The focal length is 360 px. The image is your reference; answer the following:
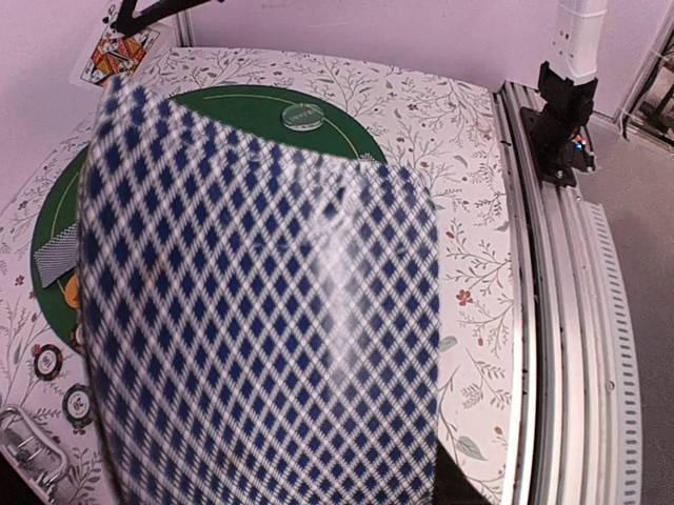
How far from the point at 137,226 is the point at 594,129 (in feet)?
2.620

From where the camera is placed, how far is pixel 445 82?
60.5cm

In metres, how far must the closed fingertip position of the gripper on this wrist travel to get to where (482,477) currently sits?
0.240

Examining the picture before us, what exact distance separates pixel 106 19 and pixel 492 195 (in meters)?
0.459

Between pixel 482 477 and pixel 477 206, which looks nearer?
pixel 482 477

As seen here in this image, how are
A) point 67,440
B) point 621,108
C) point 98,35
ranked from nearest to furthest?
point 98,35
point 67,440
point 621,108

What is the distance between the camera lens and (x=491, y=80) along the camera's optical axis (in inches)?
25.87

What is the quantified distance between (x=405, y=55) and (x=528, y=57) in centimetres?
25.9

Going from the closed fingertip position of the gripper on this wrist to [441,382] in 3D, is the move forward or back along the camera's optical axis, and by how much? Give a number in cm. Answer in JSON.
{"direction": "forward", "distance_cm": 20.0}

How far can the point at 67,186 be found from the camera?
41.1 cm

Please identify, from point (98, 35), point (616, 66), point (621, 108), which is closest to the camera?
point (98, 35)

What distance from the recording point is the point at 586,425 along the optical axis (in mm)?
262

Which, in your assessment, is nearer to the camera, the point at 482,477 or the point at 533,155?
the point at 482,477

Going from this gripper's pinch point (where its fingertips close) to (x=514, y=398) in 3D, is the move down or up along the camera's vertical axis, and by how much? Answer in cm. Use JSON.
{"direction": "down", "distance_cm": 8.7}

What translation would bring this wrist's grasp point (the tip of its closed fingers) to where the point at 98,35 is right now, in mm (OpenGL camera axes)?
(-184, 218, -110)

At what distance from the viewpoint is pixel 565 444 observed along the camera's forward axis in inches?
10.02

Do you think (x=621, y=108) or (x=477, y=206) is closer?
(x=477, y=206)

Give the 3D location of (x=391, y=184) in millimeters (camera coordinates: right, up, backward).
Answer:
(10, 11, -62)

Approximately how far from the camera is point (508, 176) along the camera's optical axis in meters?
0.462

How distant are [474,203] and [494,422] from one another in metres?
0.260

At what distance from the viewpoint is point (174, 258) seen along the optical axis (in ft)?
0.150

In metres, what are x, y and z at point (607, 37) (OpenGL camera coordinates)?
(0.549, 0.425, -0.490)

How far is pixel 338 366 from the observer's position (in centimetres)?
5.6

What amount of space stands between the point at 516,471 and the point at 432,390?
0.302m

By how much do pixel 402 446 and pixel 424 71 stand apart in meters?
0.768

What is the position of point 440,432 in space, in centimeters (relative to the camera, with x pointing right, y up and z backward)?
(9.0, -15.6, -26.7)

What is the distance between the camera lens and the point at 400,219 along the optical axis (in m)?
0.062
